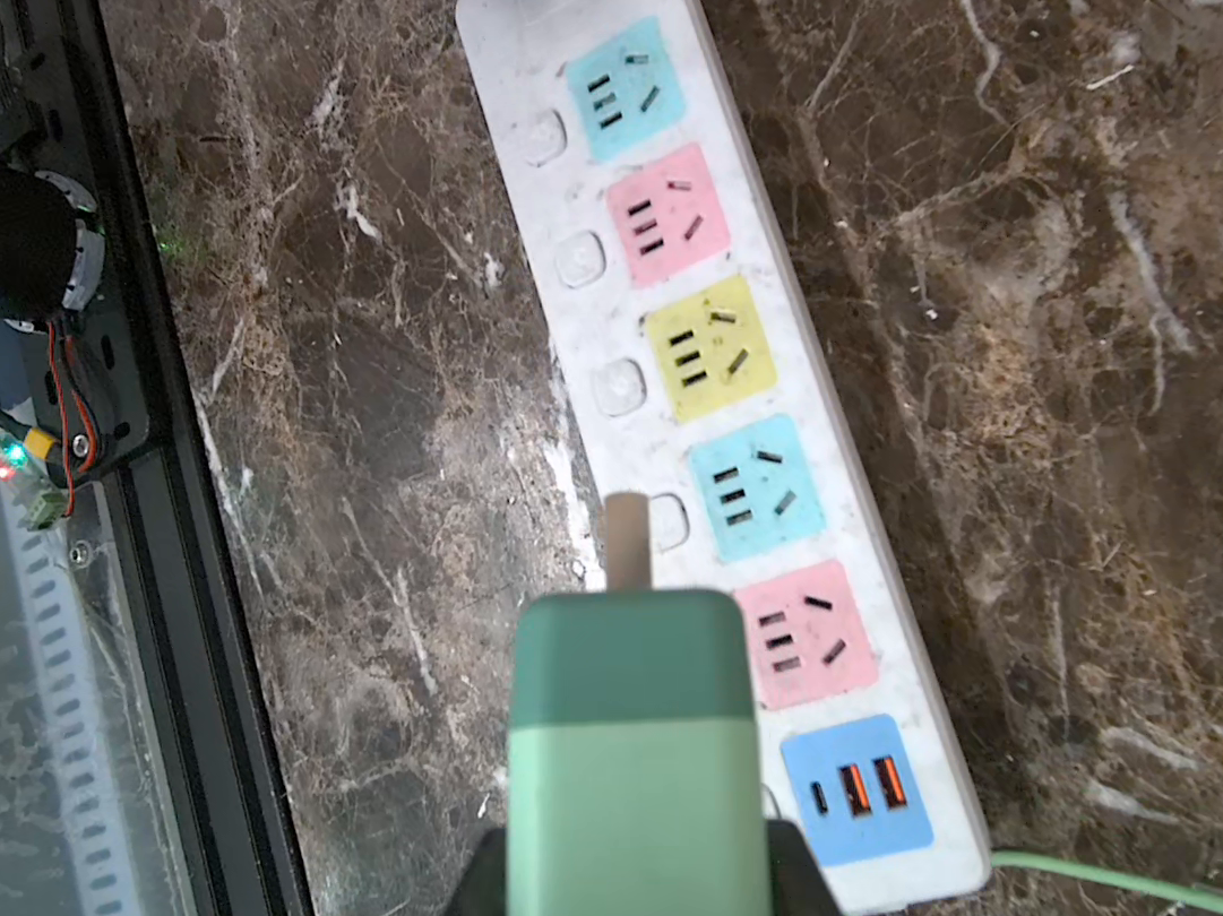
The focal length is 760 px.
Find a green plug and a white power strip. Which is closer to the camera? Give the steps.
Green plug: at (638, 870), depth: about 7.4 cm
White power strip: at (683, 337), depth: about 23.6 cm
Depths: 7.4 < 23.6
Closer: green plug
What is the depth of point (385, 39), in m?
0.313
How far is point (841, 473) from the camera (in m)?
0.220
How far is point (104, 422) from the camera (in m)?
0.345
